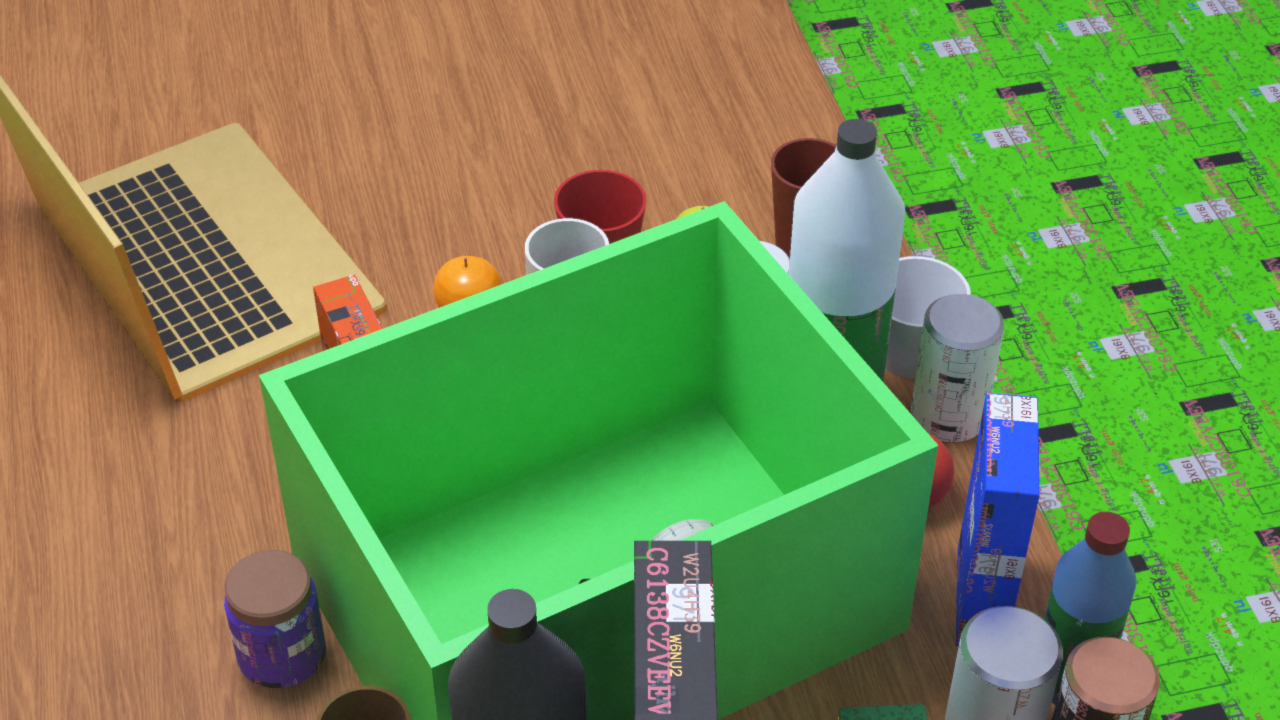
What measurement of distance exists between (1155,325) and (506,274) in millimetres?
1239

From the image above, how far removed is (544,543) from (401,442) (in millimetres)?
152

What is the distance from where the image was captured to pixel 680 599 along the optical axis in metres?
1.319

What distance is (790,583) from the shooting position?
1499 mm

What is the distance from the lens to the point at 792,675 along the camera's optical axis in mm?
1590

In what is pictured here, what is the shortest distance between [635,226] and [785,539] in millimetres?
470

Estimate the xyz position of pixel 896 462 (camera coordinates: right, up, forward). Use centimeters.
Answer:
(18.2, -7.3, 146.7)

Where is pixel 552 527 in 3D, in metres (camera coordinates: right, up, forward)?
(-0.072, -0.138, 1.704)

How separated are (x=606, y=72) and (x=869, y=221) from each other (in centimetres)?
59.8

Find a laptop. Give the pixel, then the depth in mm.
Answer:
(192, 250), 1920 mm

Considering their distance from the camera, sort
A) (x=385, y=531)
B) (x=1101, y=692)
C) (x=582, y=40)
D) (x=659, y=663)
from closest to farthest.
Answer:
1. (x=659, y=663)
2. (x=1101, y=692)
3. (x=385, y=531)
4. (x=582, y=40)

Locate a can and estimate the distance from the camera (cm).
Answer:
(956, 366), 170.2 cm

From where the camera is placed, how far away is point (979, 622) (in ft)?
4.938

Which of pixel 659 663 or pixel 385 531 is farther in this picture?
pixel 385 531

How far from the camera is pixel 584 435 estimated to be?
1744mm

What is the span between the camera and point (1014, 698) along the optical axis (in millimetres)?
1477

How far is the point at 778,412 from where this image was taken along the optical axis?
1.678m

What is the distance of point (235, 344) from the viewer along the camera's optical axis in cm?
183.7

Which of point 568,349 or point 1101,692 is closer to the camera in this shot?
point 1101,692
